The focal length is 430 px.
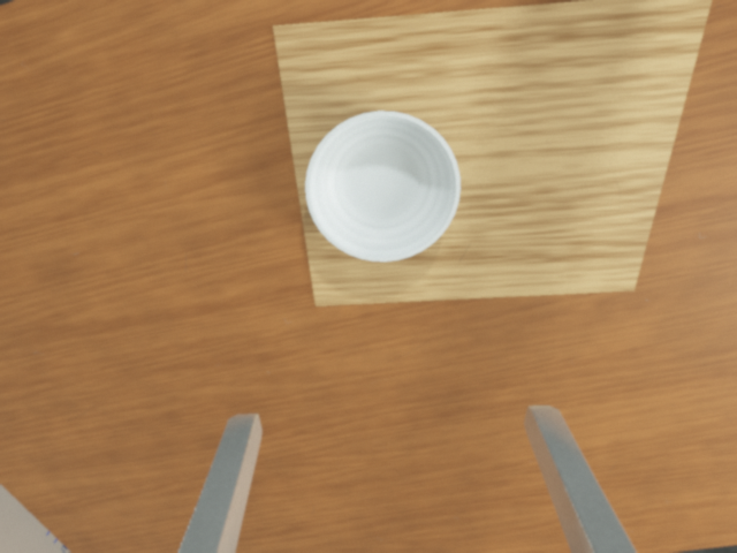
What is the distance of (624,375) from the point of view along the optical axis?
1.490 ft

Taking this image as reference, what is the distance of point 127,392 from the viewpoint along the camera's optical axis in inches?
18.85

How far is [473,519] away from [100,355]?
50.3 cm

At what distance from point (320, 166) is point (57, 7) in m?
0.210

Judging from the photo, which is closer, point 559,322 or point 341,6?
point 341,6

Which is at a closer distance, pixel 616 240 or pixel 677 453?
pixel 616 240

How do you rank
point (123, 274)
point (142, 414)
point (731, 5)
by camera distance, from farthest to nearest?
point (142, 414) → point (123, 274) → point (731, 5)

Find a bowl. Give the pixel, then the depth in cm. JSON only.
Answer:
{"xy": [382, 186], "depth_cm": 35.4}

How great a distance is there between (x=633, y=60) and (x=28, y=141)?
467 mm

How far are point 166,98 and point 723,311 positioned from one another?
0.528 m

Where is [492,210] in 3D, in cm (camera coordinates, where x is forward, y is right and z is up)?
(36.7, 10.5, 5.6)

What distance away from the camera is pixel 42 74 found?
0.323 meters

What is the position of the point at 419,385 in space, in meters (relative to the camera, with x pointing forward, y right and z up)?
(0.466, 0.055, -0.117)

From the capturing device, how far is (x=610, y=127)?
33.3 centimetres

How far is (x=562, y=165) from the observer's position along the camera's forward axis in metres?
0.348

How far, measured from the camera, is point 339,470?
0.537 m

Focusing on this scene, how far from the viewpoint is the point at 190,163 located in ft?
1.158

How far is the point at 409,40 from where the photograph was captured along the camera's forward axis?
1.006 ft
